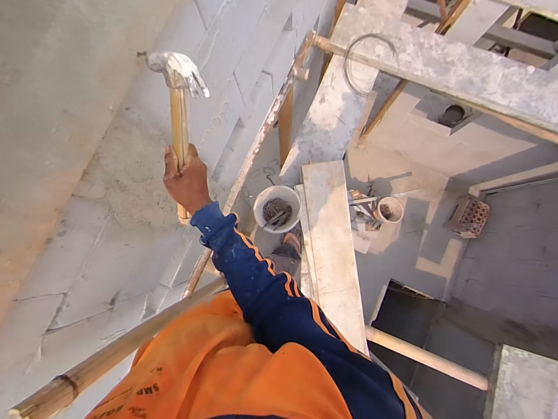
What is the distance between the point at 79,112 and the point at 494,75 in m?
2.173

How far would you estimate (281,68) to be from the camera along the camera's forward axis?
1.300 meters

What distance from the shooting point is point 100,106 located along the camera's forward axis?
15.11 inches

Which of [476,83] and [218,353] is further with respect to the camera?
[476,83]

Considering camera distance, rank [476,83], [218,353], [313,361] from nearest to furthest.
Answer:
[313,361] → [218,353] → [476,83]

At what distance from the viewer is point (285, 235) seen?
144.4 centimetres

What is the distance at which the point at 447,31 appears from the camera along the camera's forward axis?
69.86 inches

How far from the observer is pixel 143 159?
21.74 inches

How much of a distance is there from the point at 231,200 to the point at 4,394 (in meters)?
0.949

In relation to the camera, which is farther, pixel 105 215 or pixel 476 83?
pixel 476 83

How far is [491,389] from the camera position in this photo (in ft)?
4.695

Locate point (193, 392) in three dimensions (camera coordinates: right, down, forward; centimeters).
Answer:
(-7.9, 16.9, 22.9)

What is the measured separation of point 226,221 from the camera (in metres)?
0.456

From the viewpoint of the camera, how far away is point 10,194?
313mm

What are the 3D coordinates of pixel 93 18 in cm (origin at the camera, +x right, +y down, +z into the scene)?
(-24.2, -25.0, 32.4)

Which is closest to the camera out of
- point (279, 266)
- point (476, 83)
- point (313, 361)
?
point (313, 361)

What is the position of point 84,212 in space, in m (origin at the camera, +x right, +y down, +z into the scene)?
(-0.360, 0.005, 0.459)

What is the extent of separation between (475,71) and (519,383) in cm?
189.8

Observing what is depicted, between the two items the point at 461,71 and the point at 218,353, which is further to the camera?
the point at 461,71

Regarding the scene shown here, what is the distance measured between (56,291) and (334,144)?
143.3 centimetres

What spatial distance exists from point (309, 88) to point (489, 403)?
2.785m

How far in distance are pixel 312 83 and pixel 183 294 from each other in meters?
2.324

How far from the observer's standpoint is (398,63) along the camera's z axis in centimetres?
155.6
